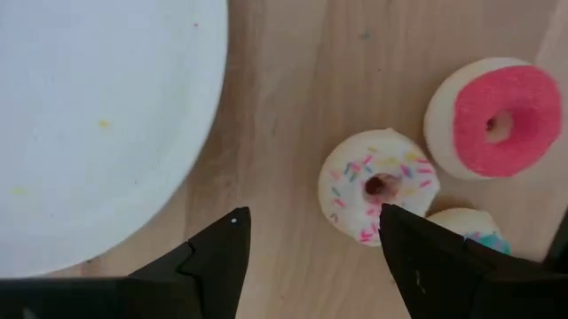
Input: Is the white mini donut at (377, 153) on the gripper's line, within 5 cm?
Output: Yes
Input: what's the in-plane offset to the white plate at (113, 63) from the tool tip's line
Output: Left by 7.8 cm and up by 5.4 cm
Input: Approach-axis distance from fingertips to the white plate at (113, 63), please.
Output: About 2.1 cm
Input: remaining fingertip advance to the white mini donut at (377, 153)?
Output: About 2.0 cm
